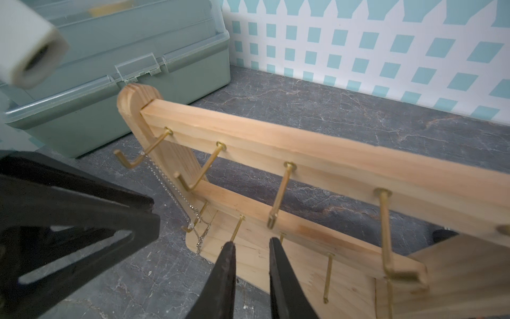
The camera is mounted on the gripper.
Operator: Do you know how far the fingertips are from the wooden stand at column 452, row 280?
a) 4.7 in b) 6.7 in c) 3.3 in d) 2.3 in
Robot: a) 4.7 in
